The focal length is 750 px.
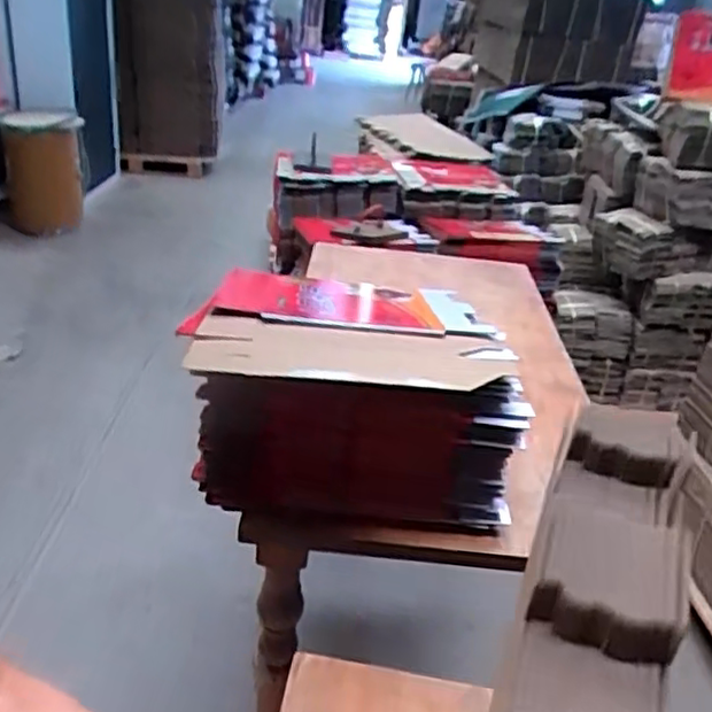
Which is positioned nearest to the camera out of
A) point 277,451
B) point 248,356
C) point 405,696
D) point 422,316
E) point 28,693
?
point 28,693

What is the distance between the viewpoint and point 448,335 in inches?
41.91

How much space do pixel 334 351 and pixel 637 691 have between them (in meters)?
0.648

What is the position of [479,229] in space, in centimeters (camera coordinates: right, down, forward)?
(45.4, -46.7, 274.8)

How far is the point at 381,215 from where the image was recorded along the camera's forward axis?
2.636m

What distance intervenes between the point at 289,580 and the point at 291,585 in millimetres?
11

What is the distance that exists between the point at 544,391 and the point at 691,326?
1.510m

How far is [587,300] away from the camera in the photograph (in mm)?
2850

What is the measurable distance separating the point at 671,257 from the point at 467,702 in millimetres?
2284

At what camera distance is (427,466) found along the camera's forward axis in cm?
103.3

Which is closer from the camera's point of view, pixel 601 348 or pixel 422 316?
pixel 422 316

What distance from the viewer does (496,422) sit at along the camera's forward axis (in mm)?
989

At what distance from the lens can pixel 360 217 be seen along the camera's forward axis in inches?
105.81

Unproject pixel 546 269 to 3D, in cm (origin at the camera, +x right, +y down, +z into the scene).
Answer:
(66.3, -30.2, 260.7)

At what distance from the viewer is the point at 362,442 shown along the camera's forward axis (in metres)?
1.011

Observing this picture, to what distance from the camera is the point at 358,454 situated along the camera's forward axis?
3.336 feet

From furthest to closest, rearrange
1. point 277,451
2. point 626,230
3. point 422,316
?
point 626,230, point 422,316, point 277,451

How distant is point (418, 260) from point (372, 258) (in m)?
0.142

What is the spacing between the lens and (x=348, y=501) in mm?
1044

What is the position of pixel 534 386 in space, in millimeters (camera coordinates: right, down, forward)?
(351, 60, 1470)

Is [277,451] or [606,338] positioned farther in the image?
[606,338]

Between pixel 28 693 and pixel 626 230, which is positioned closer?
pixel 28 693

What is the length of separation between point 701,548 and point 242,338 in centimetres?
149.7
